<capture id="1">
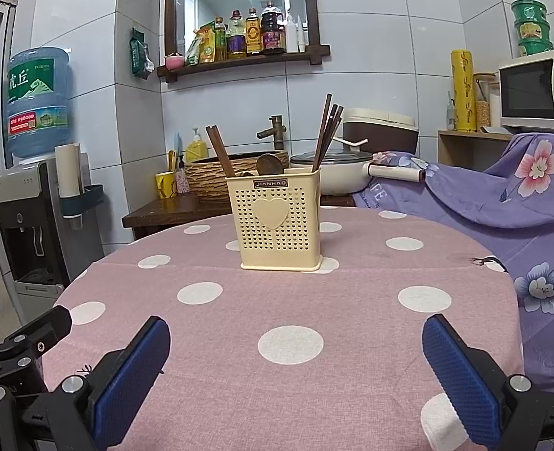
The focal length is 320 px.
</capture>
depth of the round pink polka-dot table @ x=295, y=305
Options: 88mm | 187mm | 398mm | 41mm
398mm
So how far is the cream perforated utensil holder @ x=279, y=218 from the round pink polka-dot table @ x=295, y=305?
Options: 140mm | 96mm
140mm
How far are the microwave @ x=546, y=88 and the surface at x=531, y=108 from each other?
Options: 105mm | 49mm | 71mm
105mm
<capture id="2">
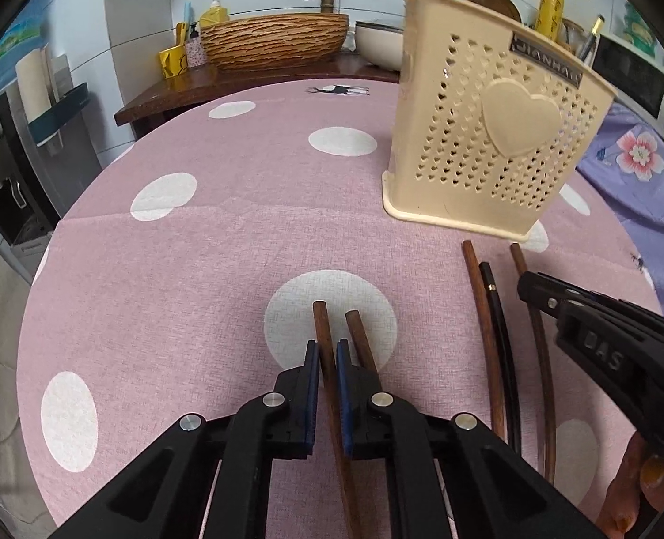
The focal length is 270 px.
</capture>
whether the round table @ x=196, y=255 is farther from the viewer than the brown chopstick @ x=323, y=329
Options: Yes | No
Yes
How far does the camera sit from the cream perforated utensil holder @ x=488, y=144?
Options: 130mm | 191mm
130mm
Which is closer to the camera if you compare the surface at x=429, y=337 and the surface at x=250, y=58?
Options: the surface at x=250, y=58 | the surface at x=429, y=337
the surface at x=429, y=337
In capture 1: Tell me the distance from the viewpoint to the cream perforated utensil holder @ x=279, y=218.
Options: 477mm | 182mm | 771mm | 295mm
477mm
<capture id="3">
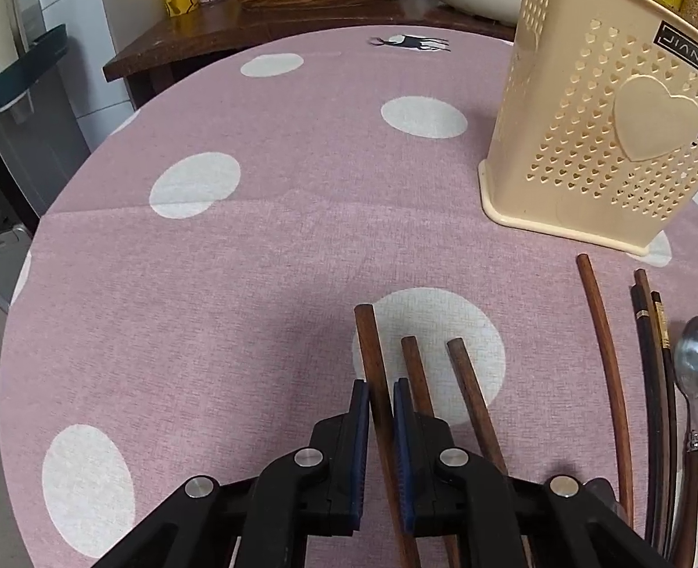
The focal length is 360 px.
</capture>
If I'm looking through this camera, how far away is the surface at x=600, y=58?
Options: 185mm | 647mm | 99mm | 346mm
99mm
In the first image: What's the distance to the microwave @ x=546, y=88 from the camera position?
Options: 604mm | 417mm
604mm
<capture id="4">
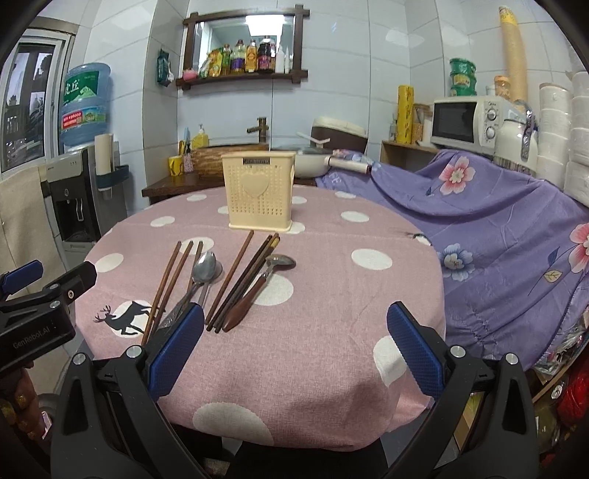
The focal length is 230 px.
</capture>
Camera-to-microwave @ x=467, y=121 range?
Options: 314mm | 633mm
633mm
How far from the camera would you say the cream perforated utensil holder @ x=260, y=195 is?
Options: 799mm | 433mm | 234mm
433mm
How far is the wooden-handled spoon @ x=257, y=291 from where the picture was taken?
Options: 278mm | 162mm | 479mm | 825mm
278mm
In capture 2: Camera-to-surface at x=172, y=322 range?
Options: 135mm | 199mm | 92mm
135mm
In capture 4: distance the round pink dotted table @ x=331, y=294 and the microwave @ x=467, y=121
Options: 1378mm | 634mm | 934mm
934mm
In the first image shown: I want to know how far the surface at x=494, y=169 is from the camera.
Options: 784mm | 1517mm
784mm
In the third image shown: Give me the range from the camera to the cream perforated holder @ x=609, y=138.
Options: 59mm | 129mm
129mm
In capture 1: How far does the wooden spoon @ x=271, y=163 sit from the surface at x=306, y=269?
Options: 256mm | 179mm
179mm
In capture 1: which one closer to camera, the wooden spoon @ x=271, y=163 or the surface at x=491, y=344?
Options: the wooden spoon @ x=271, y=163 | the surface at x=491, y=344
the surface at x=491, y=344
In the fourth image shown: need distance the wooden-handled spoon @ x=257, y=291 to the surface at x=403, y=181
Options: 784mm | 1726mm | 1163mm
784mm
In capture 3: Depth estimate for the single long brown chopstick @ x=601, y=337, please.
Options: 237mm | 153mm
153mm
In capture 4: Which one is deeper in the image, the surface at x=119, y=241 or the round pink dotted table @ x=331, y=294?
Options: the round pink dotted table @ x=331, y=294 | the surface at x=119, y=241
the surface at x=119, y=241
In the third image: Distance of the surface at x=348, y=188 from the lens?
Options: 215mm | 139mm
215mm
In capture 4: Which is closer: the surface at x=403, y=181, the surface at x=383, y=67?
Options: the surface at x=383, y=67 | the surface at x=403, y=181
the surface at x=403, y=181
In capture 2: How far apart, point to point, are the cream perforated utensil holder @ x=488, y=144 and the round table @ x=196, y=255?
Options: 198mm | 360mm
198mm
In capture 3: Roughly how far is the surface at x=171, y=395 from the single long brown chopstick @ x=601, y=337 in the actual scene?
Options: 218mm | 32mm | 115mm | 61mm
218mm
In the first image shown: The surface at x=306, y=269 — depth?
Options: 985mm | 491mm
491mm
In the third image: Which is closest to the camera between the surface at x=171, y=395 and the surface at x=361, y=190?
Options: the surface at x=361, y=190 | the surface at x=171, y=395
the surface at x=171, y=395
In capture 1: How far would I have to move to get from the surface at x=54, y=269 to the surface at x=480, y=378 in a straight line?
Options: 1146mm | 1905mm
1146mm
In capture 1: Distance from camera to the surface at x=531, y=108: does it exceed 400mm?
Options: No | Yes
Yes
